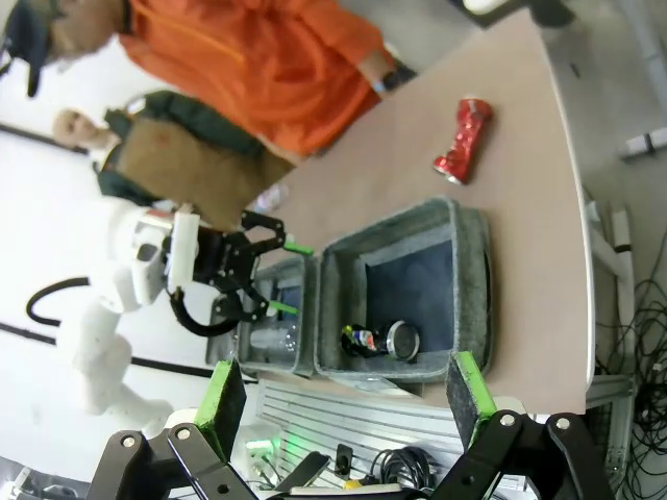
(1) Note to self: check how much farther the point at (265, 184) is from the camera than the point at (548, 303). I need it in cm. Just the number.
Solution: 121.9
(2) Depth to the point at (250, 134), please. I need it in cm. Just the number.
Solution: 150.1
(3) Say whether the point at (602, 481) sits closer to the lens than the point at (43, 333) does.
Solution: Yes.
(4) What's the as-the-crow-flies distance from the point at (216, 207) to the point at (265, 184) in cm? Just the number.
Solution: 23.3
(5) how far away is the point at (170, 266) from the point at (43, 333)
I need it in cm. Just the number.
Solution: 129.9
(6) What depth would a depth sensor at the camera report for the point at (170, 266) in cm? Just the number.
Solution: 38.6
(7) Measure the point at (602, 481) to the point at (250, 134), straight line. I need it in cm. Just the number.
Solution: 159.8
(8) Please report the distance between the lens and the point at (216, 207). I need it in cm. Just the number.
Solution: 152.6
